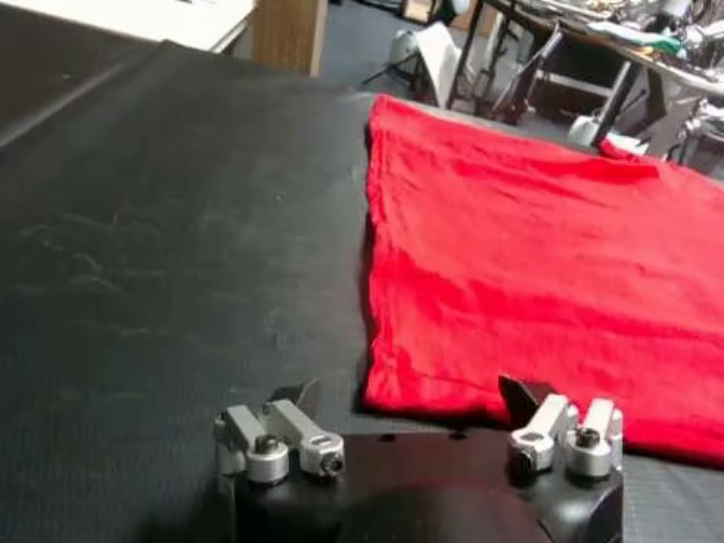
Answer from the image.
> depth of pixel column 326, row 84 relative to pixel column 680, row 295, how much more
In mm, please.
About 208 mm.
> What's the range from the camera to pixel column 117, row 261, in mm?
About 270 mm.
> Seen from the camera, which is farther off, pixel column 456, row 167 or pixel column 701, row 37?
Pixel column 701, row 37.
